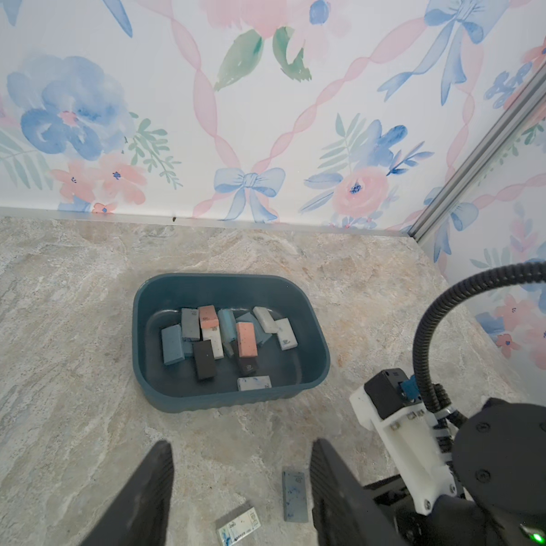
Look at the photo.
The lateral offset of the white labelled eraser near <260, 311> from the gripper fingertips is 26 millimeters right.
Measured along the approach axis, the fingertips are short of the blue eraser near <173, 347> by 243 millimeters.
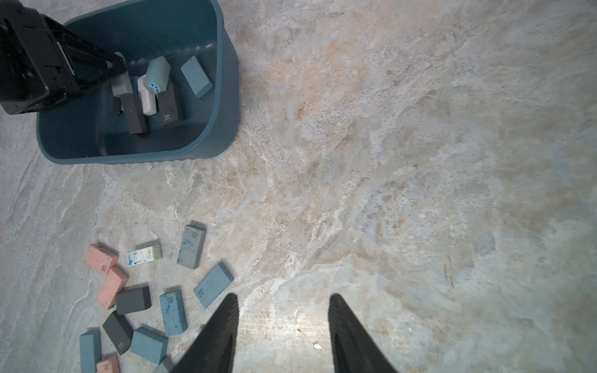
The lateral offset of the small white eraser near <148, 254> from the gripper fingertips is 171 millimeters left.
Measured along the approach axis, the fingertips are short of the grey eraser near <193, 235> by 135 millimeters.
